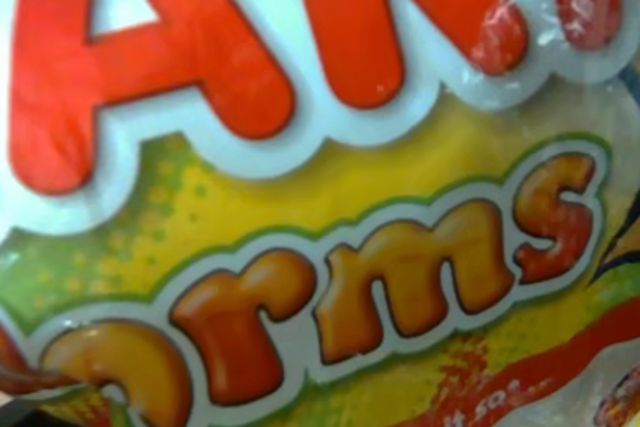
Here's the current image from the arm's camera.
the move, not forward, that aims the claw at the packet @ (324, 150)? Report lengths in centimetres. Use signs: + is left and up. 0.4, 5.5
